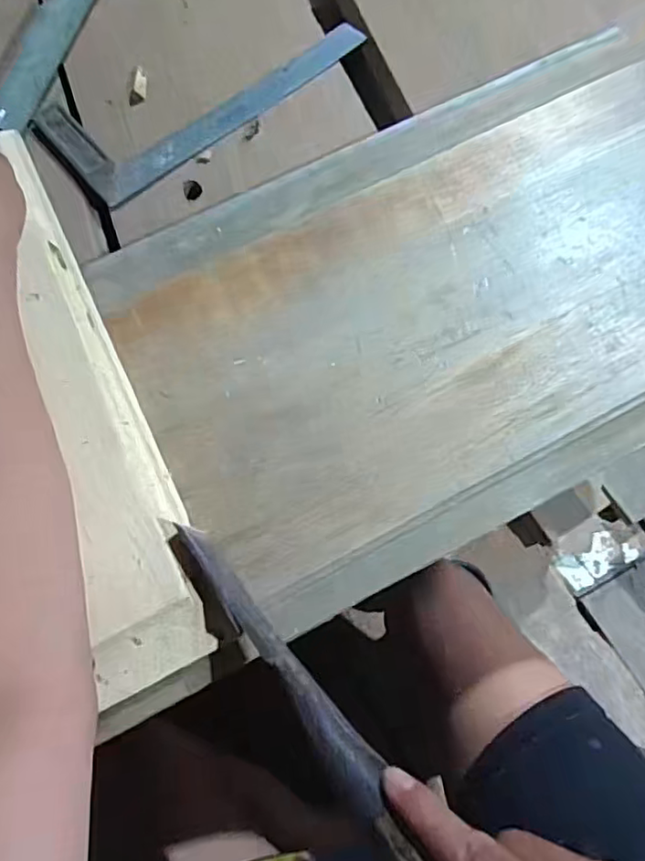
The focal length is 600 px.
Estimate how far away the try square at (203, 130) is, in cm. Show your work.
Opposite edges: (33, 124), (364, 36)
Physical size ≈ 27.5 cm
Size in pixels = sqrt((364 - 33)^2 + (124 - 36)^2) = 342 px
Distance from the camera = focal length * physical size / size in pixels = 600 * 27.5 / 342 = 48.2 cm
